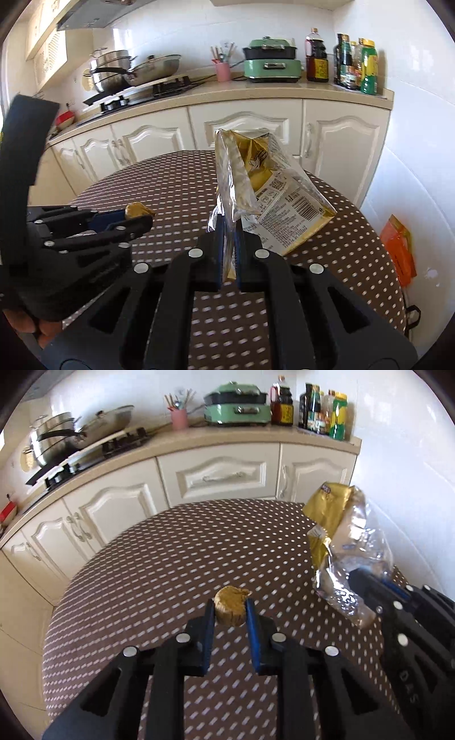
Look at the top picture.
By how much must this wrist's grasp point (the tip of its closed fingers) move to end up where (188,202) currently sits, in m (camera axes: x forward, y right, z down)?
(0.109, -0.057, 0.001)

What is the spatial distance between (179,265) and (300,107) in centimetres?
59.9

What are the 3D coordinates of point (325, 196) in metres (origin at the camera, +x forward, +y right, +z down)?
(0.209, 0.130, 0.029)

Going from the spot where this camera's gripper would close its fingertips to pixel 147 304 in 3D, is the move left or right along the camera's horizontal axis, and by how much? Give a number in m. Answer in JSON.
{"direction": "left", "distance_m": 0.033}

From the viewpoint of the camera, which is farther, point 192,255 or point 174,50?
point 174,50

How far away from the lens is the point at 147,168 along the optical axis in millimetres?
334

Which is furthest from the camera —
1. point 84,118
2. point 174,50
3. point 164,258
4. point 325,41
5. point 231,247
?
point 84,118

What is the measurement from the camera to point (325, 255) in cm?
14.6

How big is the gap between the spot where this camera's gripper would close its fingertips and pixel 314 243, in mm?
102

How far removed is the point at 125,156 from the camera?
75.3 cm

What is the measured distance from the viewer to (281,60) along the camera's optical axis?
21.26 inches

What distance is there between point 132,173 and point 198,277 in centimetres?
32.1

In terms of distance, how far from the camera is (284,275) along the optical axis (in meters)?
0.061

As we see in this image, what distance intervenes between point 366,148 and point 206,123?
67.3 cm

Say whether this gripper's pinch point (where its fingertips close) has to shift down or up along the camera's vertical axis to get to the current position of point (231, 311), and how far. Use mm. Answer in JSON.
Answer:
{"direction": "down", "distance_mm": 79}

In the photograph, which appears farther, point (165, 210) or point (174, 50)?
point (174, 50)

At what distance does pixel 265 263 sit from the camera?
2.73 inches

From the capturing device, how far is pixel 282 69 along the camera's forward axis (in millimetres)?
565

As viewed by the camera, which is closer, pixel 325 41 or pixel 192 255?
pixel 192 255

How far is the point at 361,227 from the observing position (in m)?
0.160

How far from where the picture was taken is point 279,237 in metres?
0.137

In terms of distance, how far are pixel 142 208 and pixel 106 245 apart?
7.5 centimetres

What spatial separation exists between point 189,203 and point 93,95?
5.400ft

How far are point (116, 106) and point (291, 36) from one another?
108.4 cm

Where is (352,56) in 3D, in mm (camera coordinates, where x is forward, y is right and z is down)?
(481, 533, -517)

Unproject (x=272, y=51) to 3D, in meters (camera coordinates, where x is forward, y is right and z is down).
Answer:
(0.523, 0.163, -0.462)

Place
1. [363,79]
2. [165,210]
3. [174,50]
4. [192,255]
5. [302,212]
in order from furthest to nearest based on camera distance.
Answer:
[174,50]
[363,79]
[165,210]
[302,212]
[192,255]
